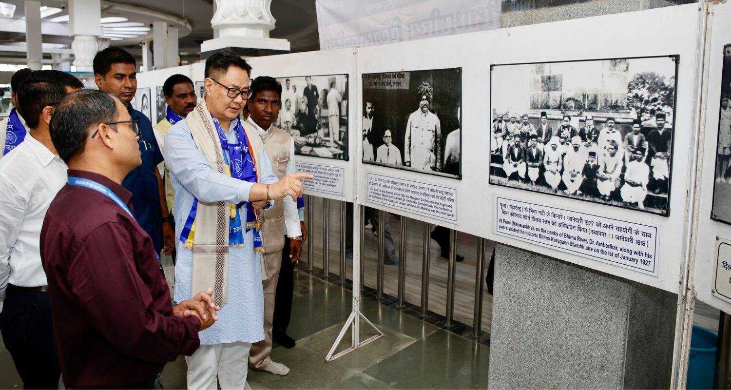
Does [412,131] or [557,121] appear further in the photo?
[412,131]

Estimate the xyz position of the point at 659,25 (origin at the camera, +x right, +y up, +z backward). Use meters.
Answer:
(0.99, 0.57, -1.88)

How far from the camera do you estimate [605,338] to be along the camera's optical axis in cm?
232

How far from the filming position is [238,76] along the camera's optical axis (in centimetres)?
264

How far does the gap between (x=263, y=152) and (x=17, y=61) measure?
1280 inches

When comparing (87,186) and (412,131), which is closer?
(87,186)

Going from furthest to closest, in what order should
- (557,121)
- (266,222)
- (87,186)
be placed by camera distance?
(266,222) → (557,121) → (87,186)

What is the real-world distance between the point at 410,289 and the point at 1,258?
3.52 meters

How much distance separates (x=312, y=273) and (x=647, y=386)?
3.62 metres

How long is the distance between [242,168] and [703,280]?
1996mm

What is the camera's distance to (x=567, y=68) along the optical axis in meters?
2.16

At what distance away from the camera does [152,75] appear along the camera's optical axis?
6.04 m

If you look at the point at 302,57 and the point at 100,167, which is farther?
the point at 302,57

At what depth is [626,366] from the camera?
2.30 meters

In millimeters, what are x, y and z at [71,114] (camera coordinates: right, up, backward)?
(-840, 229, -1590)

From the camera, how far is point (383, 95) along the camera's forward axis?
125 inches

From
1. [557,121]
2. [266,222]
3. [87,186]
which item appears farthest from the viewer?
[266,222]

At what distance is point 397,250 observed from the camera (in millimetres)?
6676

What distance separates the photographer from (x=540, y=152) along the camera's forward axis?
2.29 m

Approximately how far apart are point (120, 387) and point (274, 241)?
1710mm

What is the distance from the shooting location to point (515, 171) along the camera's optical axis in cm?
242

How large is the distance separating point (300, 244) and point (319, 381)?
841 mm

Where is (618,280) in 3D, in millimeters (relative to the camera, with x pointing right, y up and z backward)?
(1028, -347, -2258)
